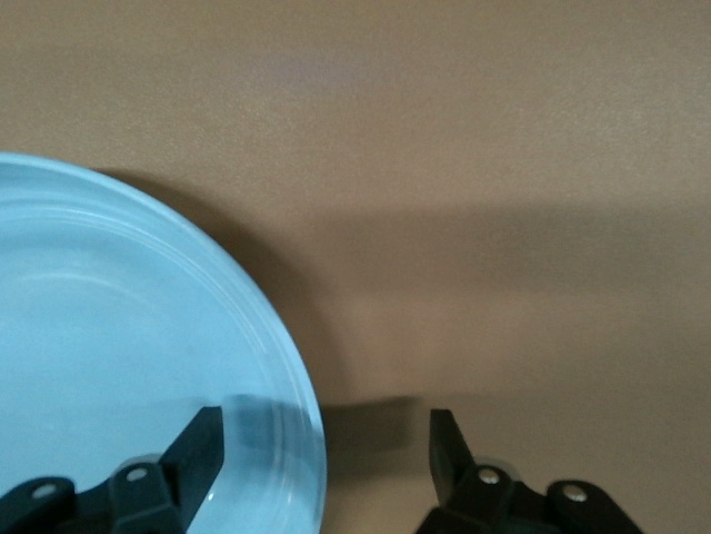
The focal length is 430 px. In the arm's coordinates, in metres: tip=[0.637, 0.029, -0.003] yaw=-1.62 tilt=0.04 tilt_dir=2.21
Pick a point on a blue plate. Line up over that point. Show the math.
Blue plate: pixel (110, 333)
Going straight down, the gripper lands at: (330, 425)
Offset right in the image: about -0.078 m
Offset up in the image: about 0.038 m
Image right, in the arm's axes = (cos(yaw), sin(yaw)) = (cos(-1.62), sin(-1.62)) = (-0.049, -0.999)
Image up, in the arm's axes = (-sin(yaw), cos(yaw)) = (0.999, -0.049)
Move = offset right * image right + offset up * image up = -0.078 * (-0.049, -0.999) + 0.038 * (0.999, -0.049) = (0.042, 0.076) m
Goal = tip + move = (0.637, 0.029) + (0.042, 0.076) = (0.679, 0.105) m
Length of the move = sqrt(0.042^2 + 0.076^2) = 0.087 m
Lined up before moving (within 0.02 m)? 0.087 >= 0.02, so no
